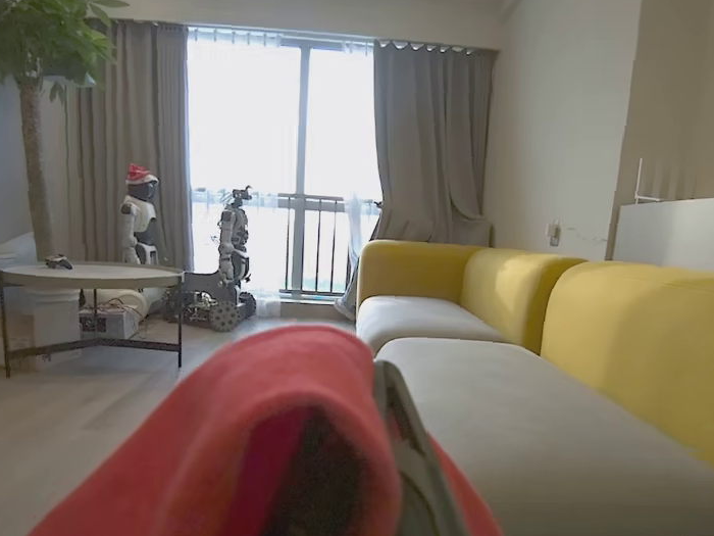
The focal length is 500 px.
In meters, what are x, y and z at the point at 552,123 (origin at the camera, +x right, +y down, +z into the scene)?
(0.995, -0.736, 2.612)

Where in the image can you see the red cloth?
(219,501)

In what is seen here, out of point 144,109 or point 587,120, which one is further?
point 144,109

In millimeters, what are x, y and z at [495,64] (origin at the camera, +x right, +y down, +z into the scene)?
(1009, -1478, 3767)

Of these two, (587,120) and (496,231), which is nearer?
(587,120)

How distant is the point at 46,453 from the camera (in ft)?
4.823

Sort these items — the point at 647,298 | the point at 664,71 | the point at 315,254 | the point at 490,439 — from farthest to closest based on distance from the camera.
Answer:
1. the point at 315,254
2. the point at 664,71
3. the point at 647,298
4. the point at 490,439

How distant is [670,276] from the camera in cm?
120.1

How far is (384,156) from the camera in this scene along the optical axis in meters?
3.532

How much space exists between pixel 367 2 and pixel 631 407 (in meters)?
3.499

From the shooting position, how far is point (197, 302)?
3280 millimetres

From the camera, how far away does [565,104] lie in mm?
2464

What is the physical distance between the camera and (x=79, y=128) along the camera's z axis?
3472 mm

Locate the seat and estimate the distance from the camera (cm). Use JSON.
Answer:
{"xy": [576, 440], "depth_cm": 90.5}

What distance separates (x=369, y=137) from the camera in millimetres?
3868

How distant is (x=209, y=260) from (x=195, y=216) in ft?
1.112

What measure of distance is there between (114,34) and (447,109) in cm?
237.5

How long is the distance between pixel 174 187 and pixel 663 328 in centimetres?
326.7

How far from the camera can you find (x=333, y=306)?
3.677 meters
